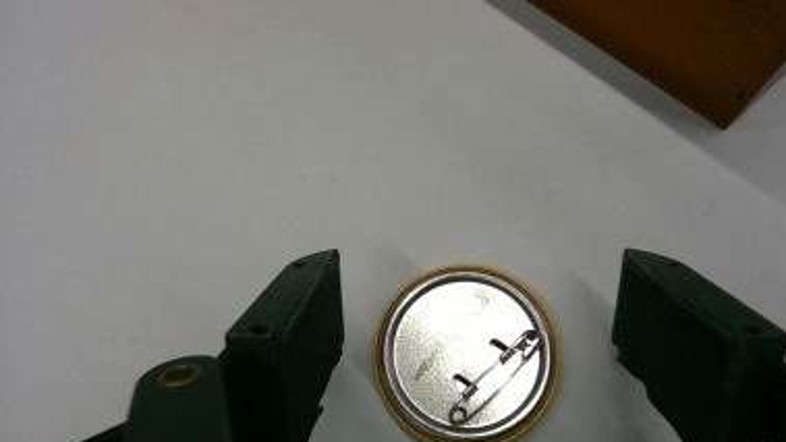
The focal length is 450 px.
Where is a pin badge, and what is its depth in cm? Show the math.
Location: (467, 360)
Endpoints: (376, 358), (556, 358)
Size in pixels = 556 - 376 = 180 px
Physical size ≈ 4.3 cm
Depth = focal length · physical size / size in pixels = 450 · 4.3 / 180 = 10.8 cm
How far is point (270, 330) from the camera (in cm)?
6.2
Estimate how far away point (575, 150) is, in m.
0.134
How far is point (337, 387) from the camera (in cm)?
10.8
